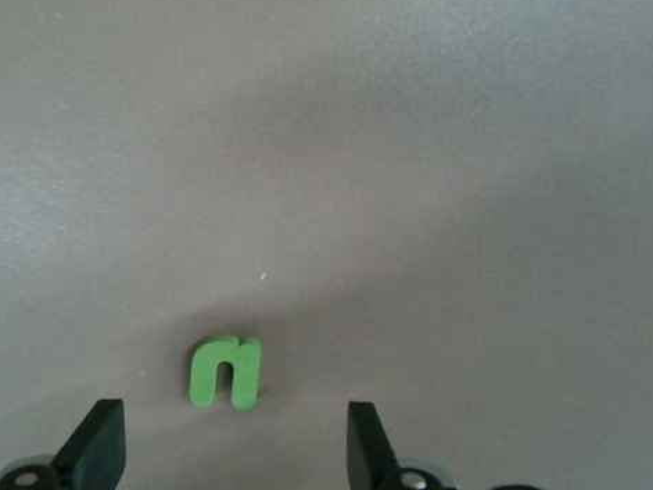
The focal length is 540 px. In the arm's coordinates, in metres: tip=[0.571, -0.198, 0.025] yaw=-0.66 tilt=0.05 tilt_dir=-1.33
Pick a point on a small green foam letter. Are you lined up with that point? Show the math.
Small green foam letter: at (246, 372)
Spot straight below the gripper: (236, 408)
Offset right in the image ≈ 0.004 m
Offset up in the image ≈ 0.013 m
Image right, in the arm's axes = (cos(yaw), sin(yaw)) = (cos(-0.66), sin(-0.66)) = (0.790, -0.613)
Image up, in the arm's axes = (-sin(yaw), cos(yaw)) = (0.613, 0.790)
Move = offset right × image right + offset up × image up = 0.004 × (0.790, -0.613) + 0.013 × (0.613, 0.790) = (0.011, 0.008) m
New position = tip + move = (0.571, -0.198) + (0.011, 0.008) = (0.582, -0.190) m
Distance to move = √(0.011² + 0.008²) = 0.014 m
Lined up (within 0.02 m)? 0.014 < 0.02, so yes
